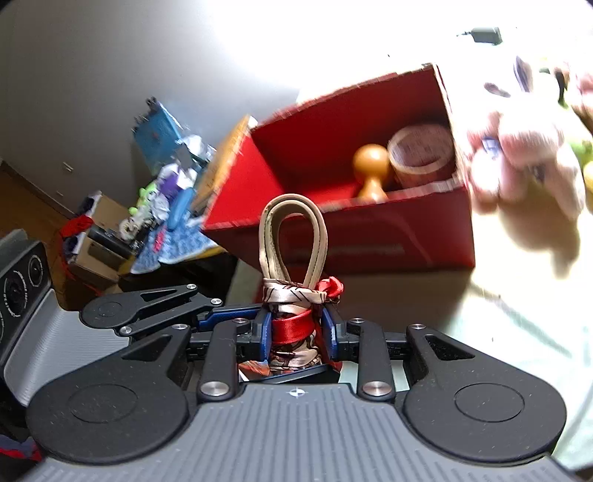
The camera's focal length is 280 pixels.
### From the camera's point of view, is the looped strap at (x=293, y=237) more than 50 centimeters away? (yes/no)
no

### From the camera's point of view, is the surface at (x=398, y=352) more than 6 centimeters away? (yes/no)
yes

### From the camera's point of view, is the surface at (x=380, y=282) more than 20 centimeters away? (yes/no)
yes

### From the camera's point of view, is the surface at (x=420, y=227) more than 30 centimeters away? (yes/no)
no

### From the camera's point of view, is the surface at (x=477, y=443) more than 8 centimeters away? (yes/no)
no

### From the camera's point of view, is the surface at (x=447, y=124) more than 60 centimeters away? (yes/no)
no

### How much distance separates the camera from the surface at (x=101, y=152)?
99.2 centimeters

